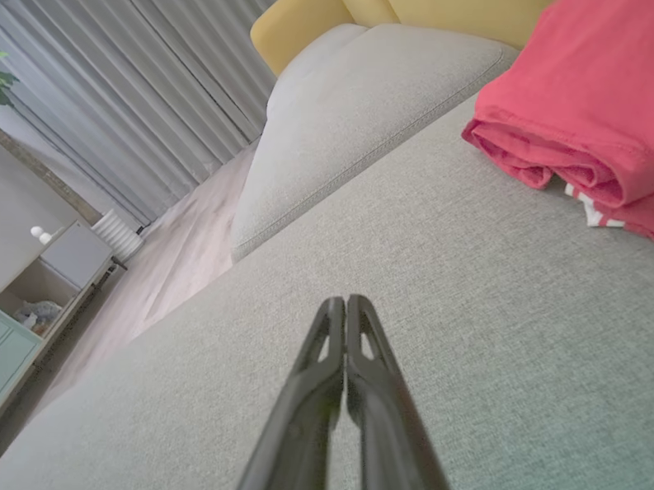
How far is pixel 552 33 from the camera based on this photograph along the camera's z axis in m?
0.25

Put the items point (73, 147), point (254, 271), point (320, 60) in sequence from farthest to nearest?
point (73, 147), point (320, 60), point (254, 271)

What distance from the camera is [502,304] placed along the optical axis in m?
0.18

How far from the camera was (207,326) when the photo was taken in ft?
1.19

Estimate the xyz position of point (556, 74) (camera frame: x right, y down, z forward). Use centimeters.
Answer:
(12.1, -9.0, 21.5)

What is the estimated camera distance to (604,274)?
0.536 feet

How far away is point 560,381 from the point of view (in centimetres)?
14.5

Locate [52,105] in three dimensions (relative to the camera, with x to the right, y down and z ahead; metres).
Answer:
(-2.278, -1.161, 3.486)

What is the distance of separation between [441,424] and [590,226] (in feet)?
0.38

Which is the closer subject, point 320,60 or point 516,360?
point 516,360

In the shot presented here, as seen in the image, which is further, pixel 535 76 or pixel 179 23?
pixel 179 23

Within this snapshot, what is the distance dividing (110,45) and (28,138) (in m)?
1.05

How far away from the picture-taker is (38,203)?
311.4 cm

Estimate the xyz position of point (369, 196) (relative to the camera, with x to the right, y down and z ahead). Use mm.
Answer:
(37, -42, 359)

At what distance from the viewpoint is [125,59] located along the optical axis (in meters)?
3.36

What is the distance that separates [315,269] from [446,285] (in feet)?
0.40

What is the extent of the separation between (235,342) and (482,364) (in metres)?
0.20

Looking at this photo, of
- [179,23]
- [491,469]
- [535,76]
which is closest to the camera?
[491,469]

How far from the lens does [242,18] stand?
325.1 cm

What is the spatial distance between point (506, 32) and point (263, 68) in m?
3.11

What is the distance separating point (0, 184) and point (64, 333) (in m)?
1.16

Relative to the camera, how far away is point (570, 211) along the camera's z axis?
0.651 feet

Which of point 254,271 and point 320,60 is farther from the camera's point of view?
point 320,60
